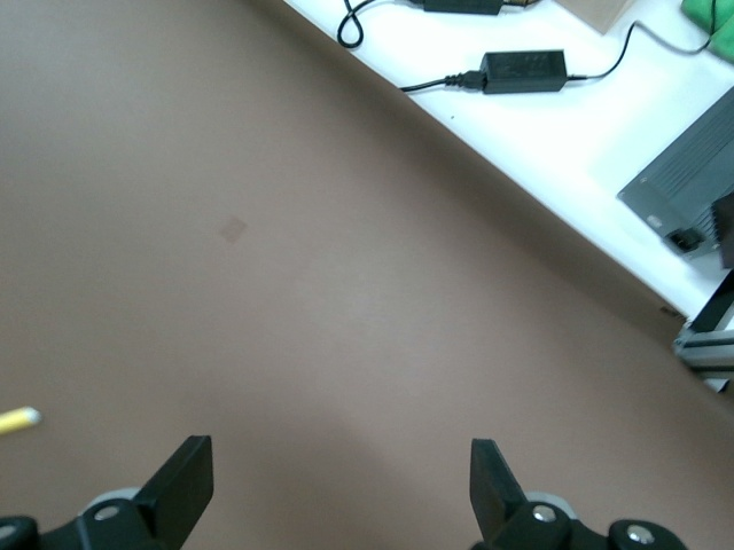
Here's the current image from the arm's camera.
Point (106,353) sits 51.0 cm from the camera.
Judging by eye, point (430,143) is 56.2 cm from the camera.
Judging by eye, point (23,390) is 50.2 cm from the camera.
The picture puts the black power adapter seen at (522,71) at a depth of 56.5 cm.
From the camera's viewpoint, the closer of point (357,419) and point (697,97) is point (357,419).
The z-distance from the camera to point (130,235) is 53.8 cm.
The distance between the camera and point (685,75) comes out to 59.6 cm.
